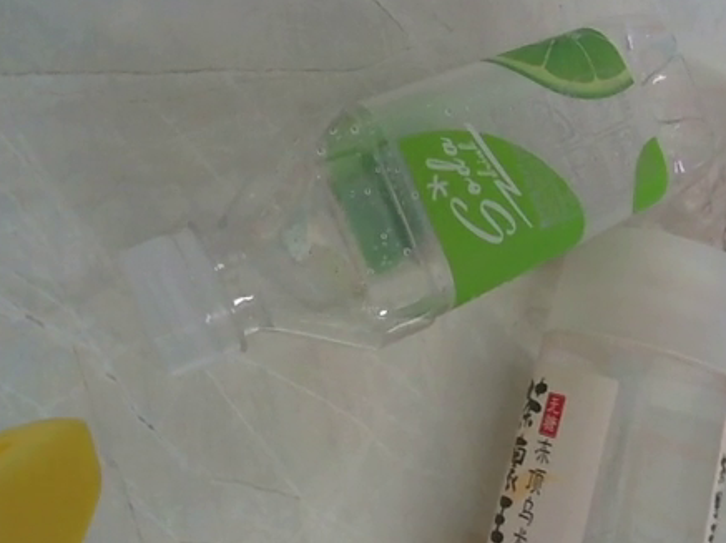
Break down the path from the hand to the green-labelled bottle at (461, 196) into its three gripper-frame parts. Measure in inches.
right 0.4, up 0.3, forward 2.8
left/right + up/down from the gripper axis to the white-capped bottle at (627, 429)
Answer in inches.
right 2.2, down 2.2
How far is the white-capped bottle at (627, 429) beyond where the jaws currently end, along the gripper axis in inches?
2.4
